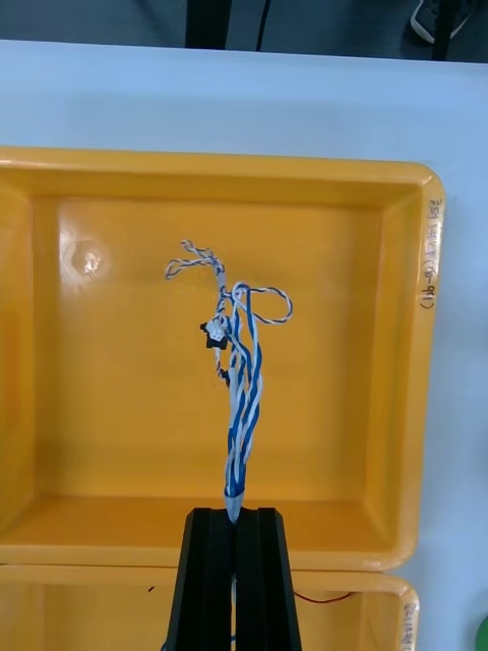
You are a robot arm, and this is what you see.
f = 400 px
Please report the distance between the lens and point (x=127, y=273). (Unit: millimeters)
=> 347 millimeters
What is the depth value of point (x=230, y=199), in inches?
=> 13.4 inches
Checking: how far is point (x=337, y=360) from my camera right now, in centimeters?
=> 35.7 centimeters
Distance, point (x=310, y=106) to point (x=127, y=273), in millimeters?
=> 213 millimeters
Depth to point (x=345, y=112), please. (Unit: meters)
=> 0.343 meters
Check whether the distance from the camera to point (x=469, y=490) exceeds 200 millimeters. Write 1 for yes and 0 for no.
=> 1
